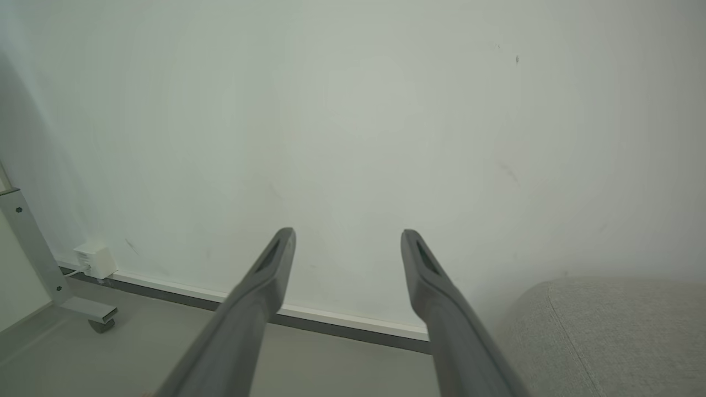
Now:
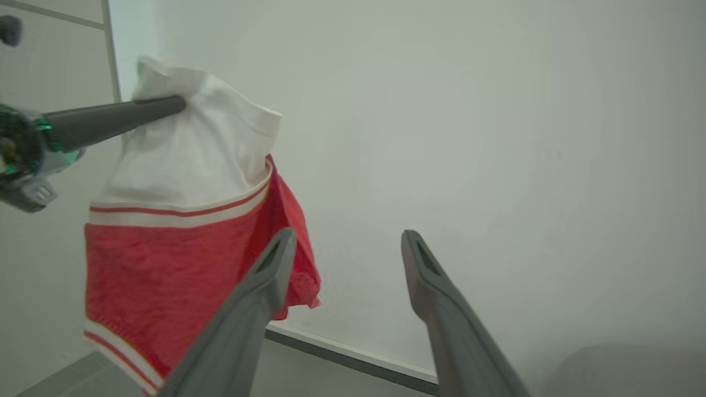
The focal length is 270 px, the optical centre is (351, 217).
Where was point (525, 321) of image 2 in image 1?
[476, 262]
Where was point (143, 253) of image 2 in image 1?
out of view
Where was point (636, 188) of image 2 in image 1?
[606, 103]
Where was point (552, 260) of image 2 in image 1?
[508, 193]
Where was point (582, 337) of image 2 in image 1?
[533, 275]
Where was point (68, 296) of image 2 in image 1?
out of view
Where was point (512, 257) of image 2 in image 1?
[464, 192]
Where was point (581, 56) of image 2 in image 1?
out of view
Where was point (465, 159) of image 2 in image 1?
[413, 69]
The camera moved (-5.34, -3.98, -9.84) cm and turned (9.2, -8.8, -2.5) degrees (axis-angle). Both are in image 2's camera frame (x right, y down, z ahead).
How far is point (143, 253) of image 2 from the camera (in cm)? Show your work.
Same point in image 1: out of view, so can't triangulate
Estimated depth: about 18.9 cm
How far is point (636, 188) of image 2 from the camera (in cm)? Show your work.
Same point in image 1: (606, 103)
Lens distortion: too large to triangulate
Estimated depth: about 41.2 cm
